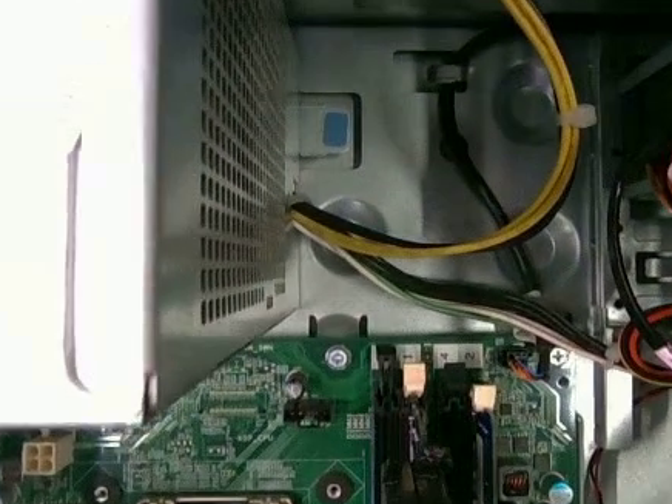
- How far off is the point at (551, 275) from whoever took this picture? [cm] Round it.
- Approximately 21 cm.
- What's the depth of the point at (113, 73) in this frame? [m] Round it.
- Approximately 0.06 m.
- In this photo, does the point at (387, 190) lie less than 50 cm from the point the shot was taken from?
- Yes.
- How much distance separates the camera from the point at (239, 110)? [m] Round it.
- Approximately 0.11 m.
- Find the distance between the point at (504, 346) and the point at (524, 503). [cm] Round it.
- Approximately 5 cm.
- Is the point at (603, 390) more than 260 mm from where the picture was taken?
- No.
